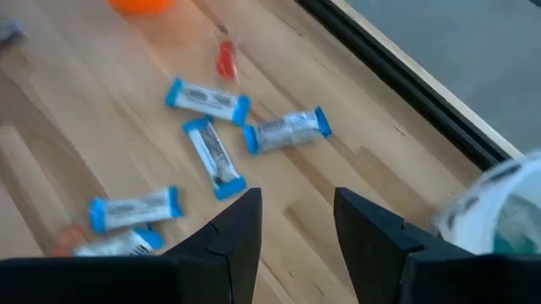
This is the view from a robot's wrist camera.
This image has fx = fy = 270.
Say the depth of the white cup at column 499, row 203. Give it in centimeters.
Close to 16.7 centimeters.
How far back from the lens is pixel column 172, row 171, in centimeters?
Estimated at 30.4 centimeters.
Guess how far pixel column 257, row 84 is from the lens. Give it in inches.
Close to 12.6 inches.
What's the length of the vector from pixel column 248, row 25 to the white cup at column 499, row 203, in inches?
Around 12.2 inches.
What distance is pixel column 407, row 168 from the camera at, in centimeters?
28.8 centimeters or so.
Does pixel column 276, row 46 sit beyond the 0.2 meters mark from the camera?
yes
